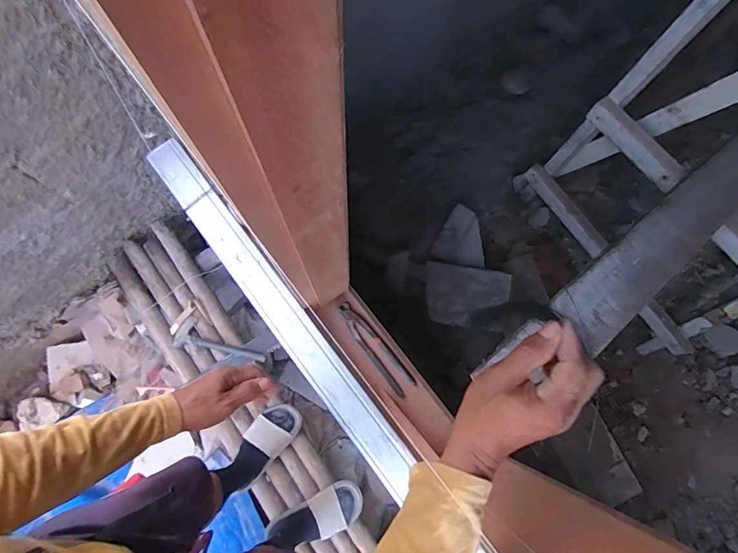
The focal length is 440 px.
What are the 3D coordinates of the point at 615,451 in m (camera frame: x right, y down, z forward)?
(0.809, 0.574, 1.441)

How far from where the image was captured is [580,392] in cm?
31.6

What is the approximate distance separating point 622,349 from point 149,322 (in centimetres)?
150.0

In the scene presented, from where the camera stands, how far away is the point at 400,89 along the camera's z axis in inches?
63.70

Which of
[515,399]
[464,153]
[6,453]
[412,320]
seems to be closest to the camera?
[515,399]

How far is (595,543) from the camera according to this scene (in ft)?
1.16

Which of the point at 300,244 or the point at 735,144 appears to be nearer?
the point at 300,244

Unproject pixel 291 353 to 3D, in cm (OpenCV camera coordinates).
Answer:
(-14.4, 14.4, 82.1)

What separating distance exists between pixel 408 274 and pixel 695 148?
1.18 meters

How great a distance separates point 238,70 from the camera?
21.4 centimetres

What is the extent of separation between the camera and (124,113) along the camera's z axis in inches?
37.23

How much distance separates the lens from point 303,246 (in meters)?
0.51

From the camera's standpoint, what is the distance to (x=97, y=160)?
100.4 centimetres

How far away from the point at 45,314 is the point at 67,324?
7.3cm

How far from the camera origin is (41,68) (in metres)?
0.77

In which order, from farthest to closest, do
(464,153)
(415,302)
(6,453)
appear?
1. (464,153)
2. (415,302)
3. (6,453)

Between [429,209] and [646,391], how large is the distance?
940 millimetres

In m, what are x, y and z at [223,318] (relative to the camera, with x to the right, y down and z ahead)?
(-0.420, 0.120, 1.269)

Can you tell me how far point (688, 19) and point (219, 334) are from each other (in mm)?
1286

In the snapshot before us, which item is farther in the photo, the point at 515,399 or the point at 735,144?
the point at 735,144

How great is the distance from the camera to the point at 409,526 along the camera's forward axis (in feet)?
1.10

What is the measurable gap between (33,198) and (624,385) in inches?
68.75
